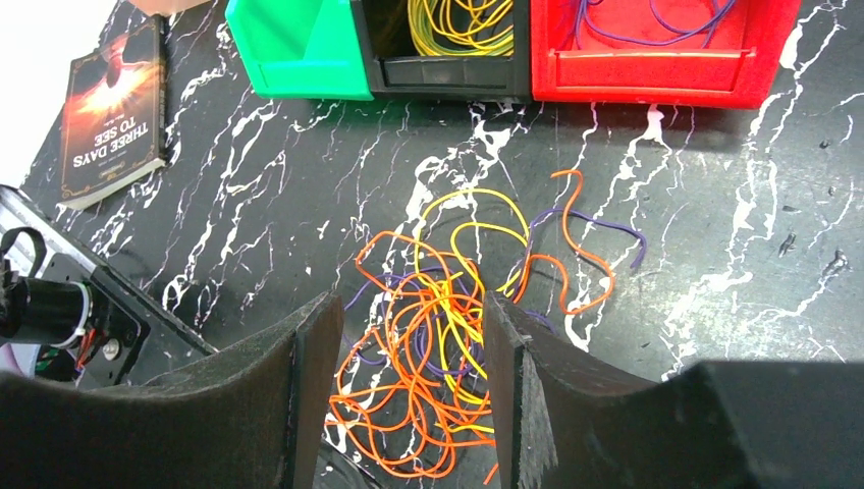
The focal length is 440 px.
Input: Give the horizontal offset in the image from the fingertips to the black bin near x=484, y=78.
(1) right 4.3 cm (2) left 4.3 cm
Output: 1
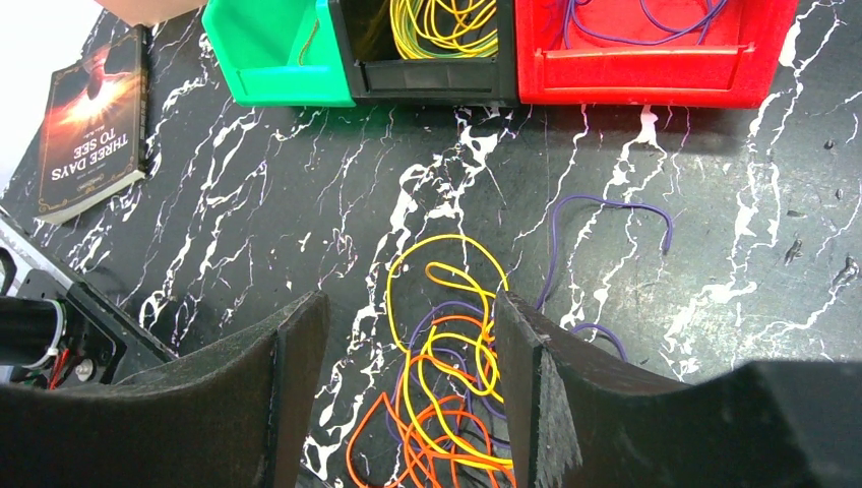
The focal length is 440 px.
Input: Give the horizontal offset in the image from the fingertips to the black bin near x=471, y=80.
(1) left 3.4 cm (2) right 3.4 cm
Output: 2
